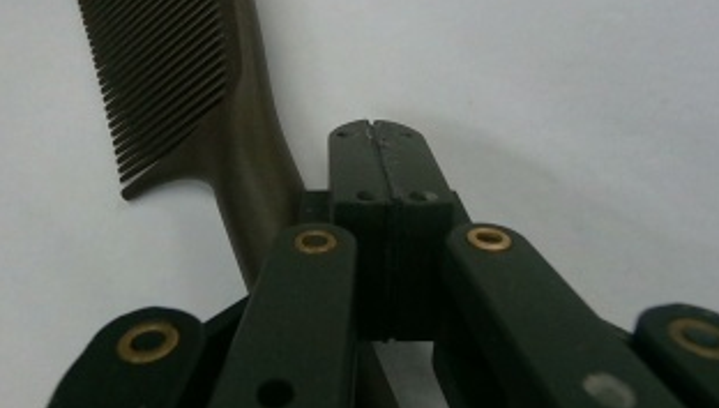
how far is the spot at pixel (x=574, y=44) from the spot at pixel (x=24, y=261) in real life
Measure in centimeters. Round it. They're about 14 cm apart.
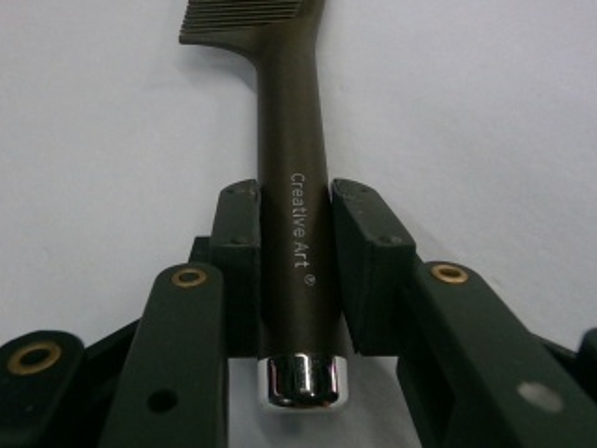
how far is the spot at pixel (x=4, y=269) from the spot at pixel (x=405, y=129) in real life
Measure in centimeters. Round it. They're about 12 cm apart.
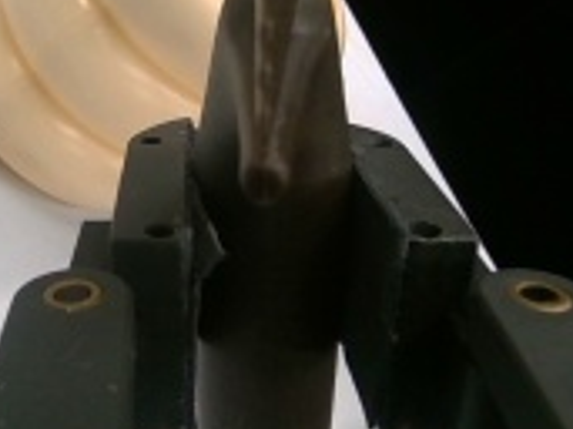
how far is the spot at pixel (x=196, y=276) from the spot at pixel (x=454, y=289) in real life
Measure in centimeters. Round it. They're about 3 cm apart.
